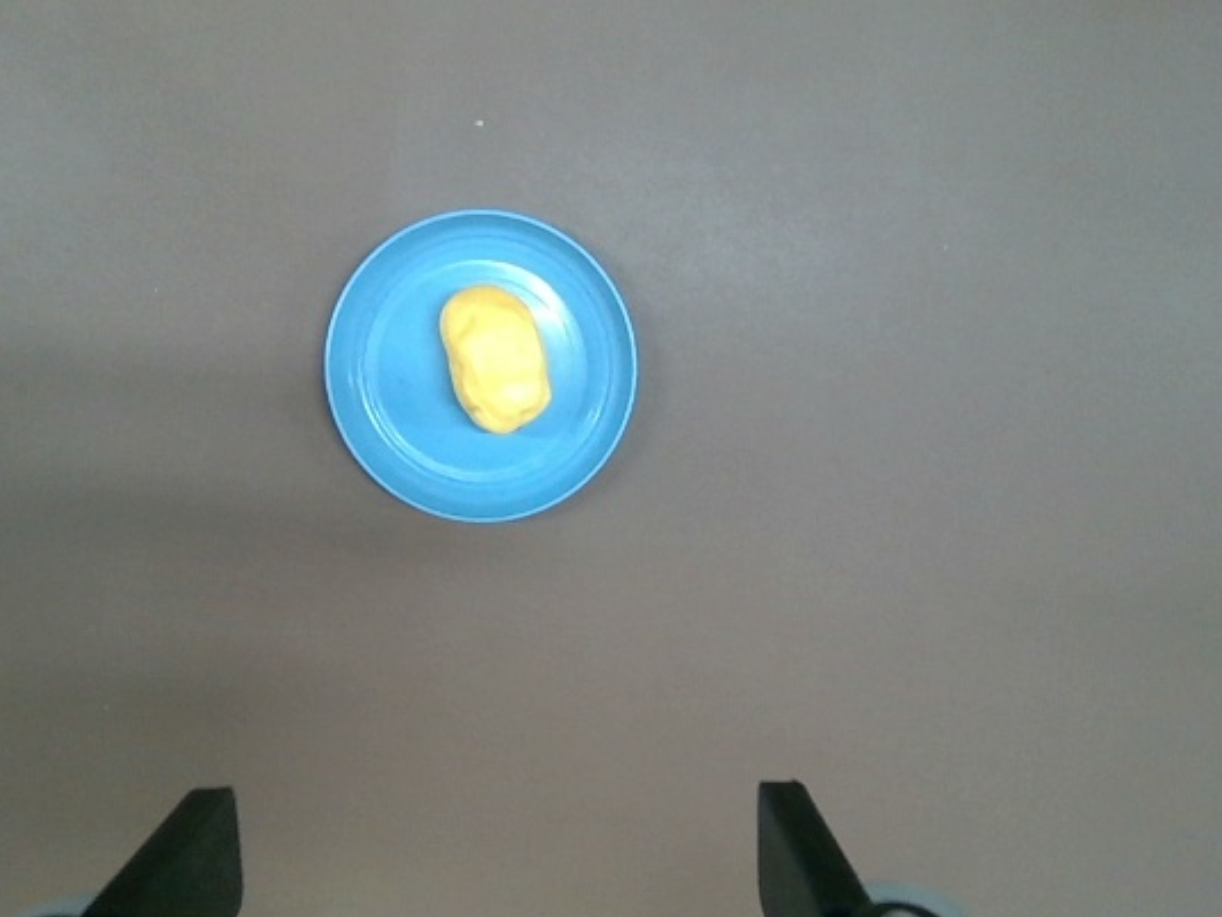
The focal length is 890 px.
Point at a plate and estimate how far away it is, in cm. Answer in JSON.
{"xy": [406, 429], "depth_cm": 57.8}
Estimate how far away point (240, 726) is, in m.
0.622
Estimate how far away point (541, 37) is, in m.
0.539
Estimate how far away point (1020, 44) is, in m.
0.552
